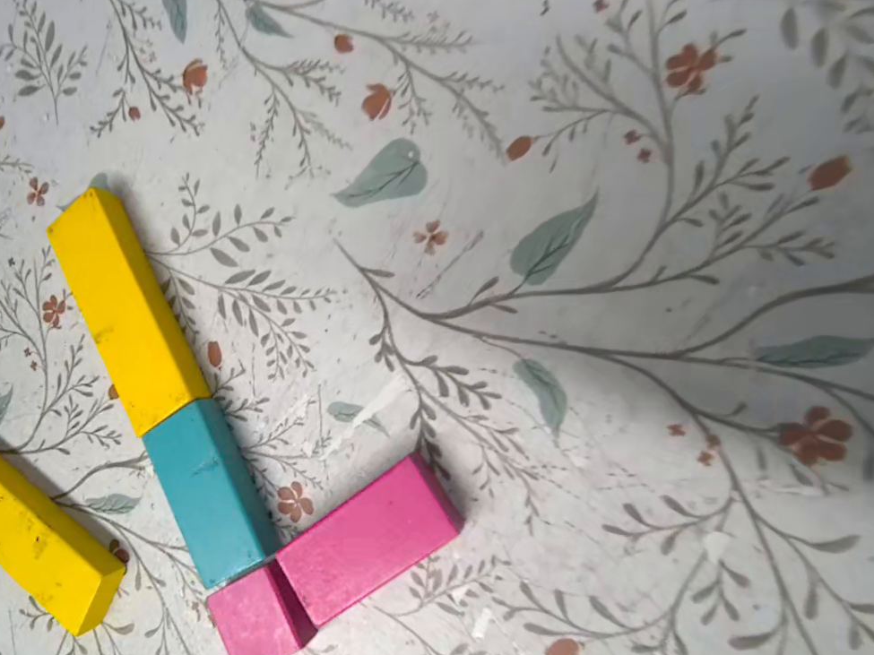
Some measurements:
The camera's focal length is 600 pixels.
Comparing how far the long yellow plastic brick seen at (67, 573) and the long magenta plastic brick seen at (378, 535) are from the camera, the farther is the long yellow plastic brick.
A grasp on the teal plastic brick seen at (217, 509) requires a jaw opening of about 3 centimeters.
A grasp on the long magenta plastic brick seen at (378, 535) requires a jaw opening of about 3 centimeters.
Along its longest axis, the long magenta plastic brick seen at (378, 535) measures 6 centimeters.
